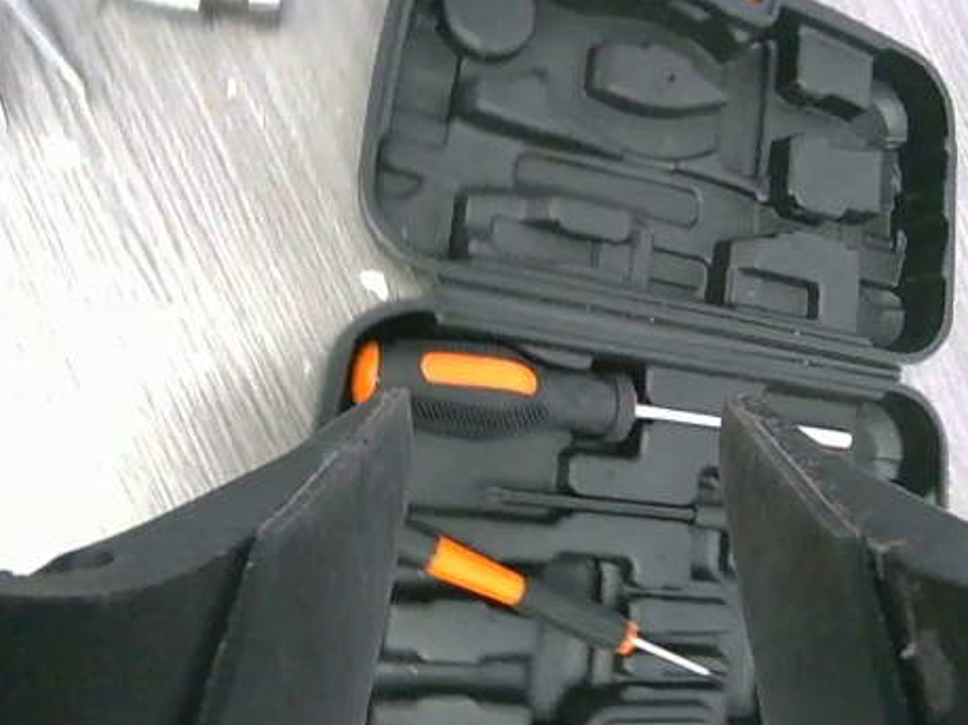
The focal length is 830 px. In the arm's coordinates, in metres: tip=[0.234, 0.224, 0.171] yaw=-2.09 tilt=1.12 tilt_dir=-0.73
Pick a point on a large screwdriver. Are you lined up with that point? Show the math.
Large screwdriver: pixel (467, 386)
Spot straight below the gripper: (391, 446)
Offset right in the image ≈ 0.016 m
Offset up in the image ≈ 0.018 m
Image right, in the arm's axes = (cos(yaw), sin(yaw)) = (cos(-2.09), sin(-2.09)) = (-0.496, -0.868)
Image up, in the arm's axes = (-sin(yaw), cos(yaw)) = (0.868, -0.496)
Move = offset right × image right + offset up × image up = 0.016 × (-0.496, -0.868) + 0.018 × (0.868, -0.496) = (0.008, -0.023) m
New position = tip + move = (0.234, 0.224) + (0.008, -0.023) = (0.242, 0.201) m
Length of the move = √(0.008² + (-0.023)²) = 0.024 m
Lined up (within 0.02 m)? 0.024 ≥ 0.02, so no
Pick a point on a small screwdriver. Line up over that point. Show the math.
Small screwdriver: pixel (452, 563)
Spot straight below the gripper: (391, 446)
Offset right in the image ≈ 0.014 m
Offset up in the image ≈ -0.037 m
Image right, in the arm's axes = (cos(yaw), sin(yaw)) = (cos(-2.09), sin(-2.09)) = (-0.496, -0.868)
Image up, in the arm's axes = (-sin(yaw), cos(yaw)) = (0.868, -0.496)
Move = offset right × image right + offset up × image up = 0.014 × (-0.496, -0.868) + (-0.037) × (0.868, -0.496) = (-0.039, 0.006) m
New position = tip + move = (0.234, 0.224) + (-0.039, 0.006) = (0.195, 0.230) m
Length of the move = √((-0.039)² + 0.006²) = 0.039 m
Lined up to begin with (within 0.02 m)? 0.039 ≥ 0.02, so no
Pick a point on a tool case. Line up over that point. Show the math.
Tool case: pixel (654, 169)
Spot straight below the gripper: (391, 446)
Offset right in the image ≈ 0.098 m
Offset up in the image ≈ 0.113 m
Image right, in the arm's axes = (cos(yaw), sin(yaw)) = (cos(-2.09), sin(-2.09)) = (-0.496, -0.868)
Image up, in the arm's axes = (-sin(yaw), cos(yaw)) = (0.868, -0.496)
Move = offset right × image right + offset up × image up = 0.098 × (-0.496, -0.868) + 0.113 × (0.868, -0.496) = (0.049, -0.141) m
New position = tip + move = (0.234, 0.224) + (0.049, -0.141) = (0.283, 0.083) m
Length of the move = √(0.049² + (-0.141)²) = 0.149 m
Lined up to begin with (within 0.02 m)? 0.149 ≥ 0.02, so no
